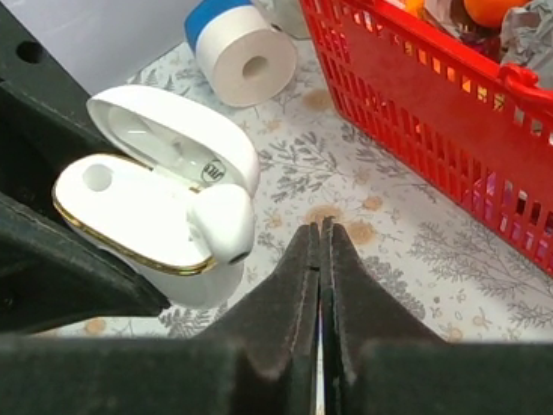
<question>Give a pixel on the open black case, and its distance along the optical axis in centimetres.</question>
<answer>I don't see the open black case anywhere in the frame.</answer>
